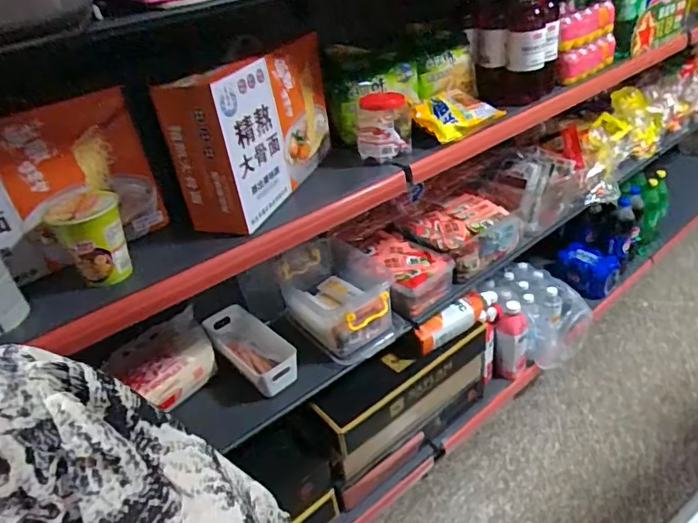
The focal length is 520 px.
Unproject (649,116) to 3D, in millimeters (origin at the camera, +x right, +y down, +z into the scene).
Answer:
(968, -466, 1675)

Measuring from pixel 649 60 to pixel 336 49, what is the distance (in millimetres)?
911

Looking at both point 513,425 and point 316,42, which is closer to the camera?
point 316,42

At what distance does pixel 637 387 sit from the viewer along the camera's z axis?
64.40 inches

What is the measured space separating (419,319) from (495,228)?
0.30m

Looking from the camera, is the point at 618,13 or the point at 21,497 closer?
the point at 21,497

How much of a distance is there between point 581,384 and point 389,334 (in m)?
0.88

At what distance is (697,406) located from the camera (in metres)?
1.48

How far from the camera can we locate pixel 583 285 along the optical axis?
181.0 centimetres

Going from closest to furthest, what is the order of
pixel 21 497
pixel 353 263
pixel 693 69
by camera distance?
pixel 21 497 → pixel 353 263 → pixel 693 69

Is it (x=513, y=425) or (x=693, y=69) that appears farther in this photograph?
(x=693, y=69)

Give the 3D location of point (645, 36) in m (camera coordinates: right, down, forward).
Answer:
(0.777, -0.591, 1.366)

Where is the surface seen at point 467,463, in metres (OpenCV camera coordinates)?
(0.340, 0.579, 1.493)

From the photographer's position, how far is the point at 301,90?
93.5 cm

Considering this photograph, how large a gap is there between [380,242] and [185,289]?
0.63 m

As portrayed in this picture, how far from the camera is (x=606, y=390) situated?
1651 millimetres

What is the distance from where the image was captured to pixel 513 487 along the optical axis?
1.42m

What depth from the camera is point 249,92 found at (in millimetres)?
769

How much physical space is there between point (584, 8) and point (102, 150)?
1183 mm

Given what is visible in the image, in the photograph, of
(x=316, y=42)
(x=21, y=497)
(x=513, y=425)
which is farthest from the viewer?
(x=513, y=425)

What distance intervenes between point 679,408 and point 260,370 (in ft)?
4.09

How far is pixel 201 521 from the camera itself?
0.23 metres

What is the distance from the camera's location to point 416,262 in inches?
48.56
